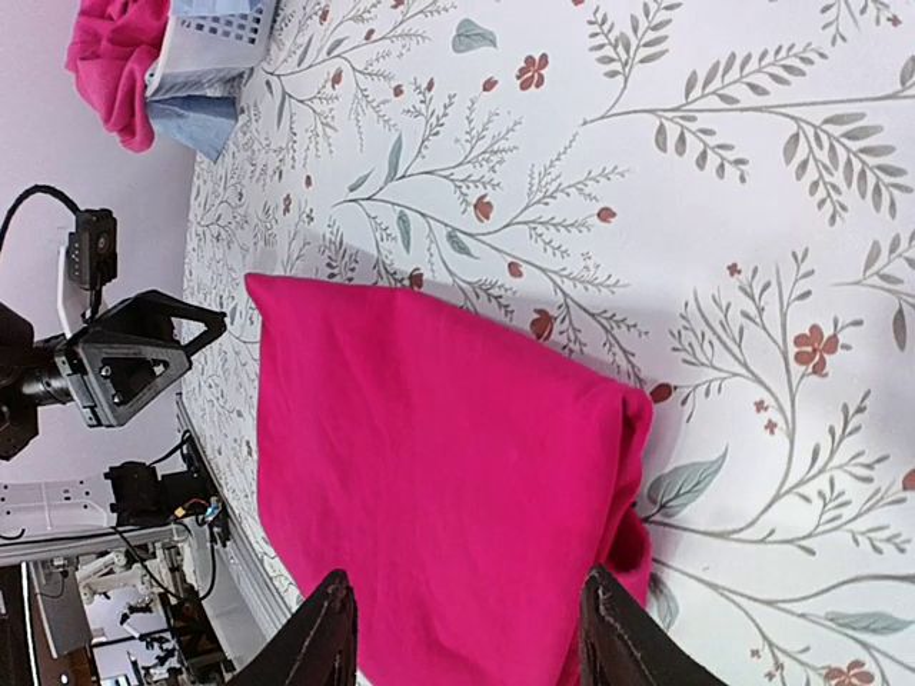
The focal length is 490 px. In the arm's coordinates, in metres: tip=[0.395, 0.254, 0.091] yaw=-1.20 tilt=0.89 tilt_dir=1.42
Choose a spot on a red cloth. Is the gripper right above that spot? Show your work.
Red cloth: pixel (446, 460)
Where the gripper would land: (602, 515)
Offset right in the image: about -0.076 m
Offset up in the image: about 0.001 m
Image right, in the arm's axes = (cos(yaw), sin(yaw)) = (cos(-1.20), sin(-1.20)) = (0.362, -0.932)
Image up, in the arm's axes = (-sin(yaw), cos(yaw)) = (0.932, 0.362)
Move = offset right * image right + offset up * image up = -0.076 * (0.362, -0.932) + 0.001 * (0.932, 0.362) = (-0.027, 0.071) m
Goal = tip + move = (0.395, 0.254) + (-0.027, 0.071) = (0.368, 0.325) m
Length of the move = sqrt((-0.027)^2 + 0.071^2) = 0.076 m
Lined up (within 0.02 m)? 0.076 >= 0.02, so no
